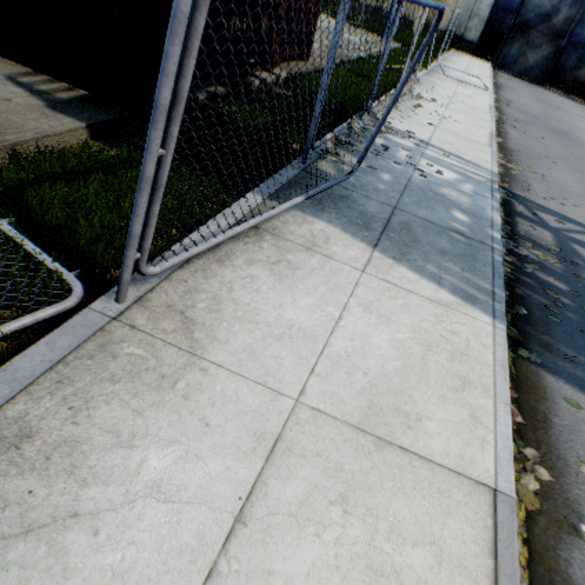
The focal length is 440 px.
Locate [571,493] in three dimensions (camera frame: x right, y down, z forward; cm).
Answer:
(198, 142, 291)

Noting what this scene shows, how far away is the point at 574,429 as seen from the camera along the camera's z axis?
11.2 ft

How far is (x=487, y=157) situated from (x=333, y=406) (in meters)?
8.21

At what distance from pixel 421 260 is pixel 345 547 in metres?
3.28

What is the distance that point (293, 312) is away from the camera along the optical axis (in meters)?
3.50

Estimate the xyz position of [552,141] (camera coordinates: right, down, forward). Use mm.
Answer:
(8543, -4924, 14023)

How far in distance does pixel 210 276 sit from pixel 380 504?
2144mm

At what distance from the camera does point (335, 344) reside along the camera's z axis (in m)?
3.31

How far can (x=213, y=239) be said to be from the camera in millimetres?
3713

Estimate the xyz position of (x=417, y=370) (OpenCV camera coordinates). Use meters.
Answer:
(0.96, 0.60, 3.28)

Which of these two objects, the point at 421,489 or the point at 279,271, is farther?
the point at 279,271

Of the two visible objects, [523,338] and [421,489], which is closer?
[421,489]

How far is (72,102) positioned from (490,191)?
6.30 m

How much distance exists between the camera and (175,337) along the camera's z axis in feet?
9.87

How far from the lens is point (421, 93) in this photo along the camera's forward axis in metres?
13.4

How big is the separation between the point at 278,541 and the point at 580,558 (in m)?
1.96

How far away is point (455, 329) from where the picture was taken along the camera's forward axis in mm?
3837

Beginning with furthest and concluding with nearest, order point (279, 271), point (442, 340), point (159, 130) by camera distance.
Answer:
point (279, 271) > point (442, 340) > point (159, 130)

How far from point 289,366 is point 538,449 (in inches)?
79.6

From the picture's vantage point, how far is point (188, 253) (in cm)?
348

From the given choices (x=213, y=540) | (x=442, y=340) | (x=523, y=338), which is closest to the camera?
(x=213, y=540)

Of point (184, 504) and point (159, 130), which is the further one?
point (159, 130)

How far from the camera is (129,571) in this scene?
6.12 ft
